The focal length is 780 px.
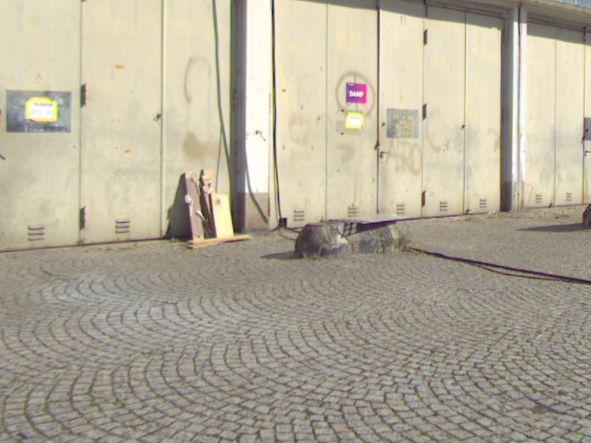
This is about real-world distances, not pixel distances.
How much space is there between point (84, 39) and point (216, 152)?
7.43ft

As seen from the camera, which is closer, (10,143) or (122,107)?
(10,143)

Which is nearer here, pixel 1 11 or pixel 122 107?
pixel 1 11

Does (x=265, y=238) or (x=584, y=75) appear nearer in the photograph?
(x=265, y=238)

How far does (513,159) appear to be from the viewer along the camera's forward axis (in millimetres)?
14515

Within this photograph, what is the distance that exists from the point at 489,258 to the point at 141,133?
455 centimetres

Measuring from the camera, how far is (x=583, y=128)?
16035 millimetres

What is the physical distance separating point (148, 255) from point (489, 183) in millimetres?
7397

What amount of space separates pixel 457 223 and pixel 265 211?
11.1ft

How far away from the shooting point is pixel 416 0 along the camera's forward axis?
1279 cm

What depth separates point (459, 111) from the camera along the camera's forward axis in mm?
13610

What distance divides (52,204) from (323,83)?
4412 millimetres

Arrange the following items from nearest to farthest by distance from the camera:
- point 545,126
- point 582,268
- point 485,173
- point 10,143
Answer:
point 582,268 → point 10,143 → point 485,173 → point 545,126

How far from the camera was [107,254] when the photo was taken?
362 inches

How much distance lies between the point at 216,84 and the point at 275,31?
1271mm

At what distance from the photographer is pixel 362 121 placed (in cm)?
1223

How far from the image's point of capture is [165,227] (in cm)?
1029

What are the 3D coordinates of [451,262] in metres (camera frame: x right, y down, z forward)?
(1.72, 0.43, 8.61)

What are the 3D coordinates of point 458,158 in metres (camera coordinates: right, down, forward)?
(2.90, -1.08, 13.73)

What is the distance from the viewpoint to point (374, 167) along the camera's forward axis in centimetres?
1247

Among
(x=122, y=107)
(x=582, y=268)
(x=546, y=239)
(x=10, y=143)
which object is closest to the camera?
(x=582, y=268)

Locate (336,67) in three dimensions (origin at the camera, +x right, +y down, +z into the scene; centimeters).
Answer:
(64, -227, 1184)

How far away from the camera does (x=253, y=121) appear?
10.9 metres
